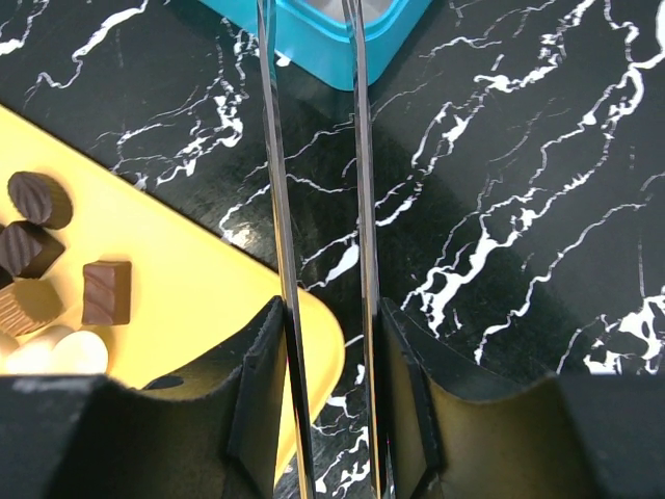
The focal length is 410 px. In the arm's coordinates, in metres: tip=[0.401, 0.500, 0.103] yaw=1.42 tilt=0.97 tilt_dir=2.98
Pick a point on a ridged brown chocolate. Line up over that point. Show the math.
Ridged brown chocolate: pixel (28, 250)
Going straight down, the gripper lands at: (333, 302)
Error right in the picture ~ -0.164 m
Error up in the picture ~ 0.030 m
Picture right, in the arm's axes = (cos(yaw), sin(yaw)) = (cos(1.42), sin(1.42)) = (0.150, 0.989)
Picture up, in the arm's axes = (-sin(yaw), cos(yaw)) = (-0.989, 0.150)
Move = error right * picture right + error up * picture up = -0.164 * (0.150, 0.989) + 0.030 * (-0.989, 0.150) = (-0.054, -0.158) m
Target = tip + move = (0.401, 0.500) + (-0.054, -0.158) = (0.347, 0.342) m
Length of the move = sqrt((-0.054)**2 + (-0.158)**2) = 0.167 m
Already lined up (within 0.02 m)? 0.167 >= 0.02, so no
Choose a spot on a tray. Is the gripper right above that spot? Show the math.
Tray: pixel (200, 288)
Going straight down, the gripper lands at: (333, 302)
Error right in the picture ~ -0.076 m
Error up in the picture ~ 0.008 m
Picture right, in the arm's axes = (cos(yaw), sin(yaw)) = (cos(1.42), sin(1.42)) = (0.150, 0.989)
Picture up, in the arm's axes = (-sin(yaw), cos(yaw)) = (-0.989, 0.150)
Move = error right * picture right + error up * picture up = -0.076 * (0.150, 0.989) + 0.008 * (-0.989, 0.150) = (-0.019, -0.074) m
Target = tip + move = (0.401, 0.500) + (-0.019, -0.074) = (0.382, 0.426) m
Length of the move = sqrt((-0.019)**2 + (-0.074)**2) = 0.076 m
Lined up (within 0.02 m)? 0.076 >= 0.02, so no
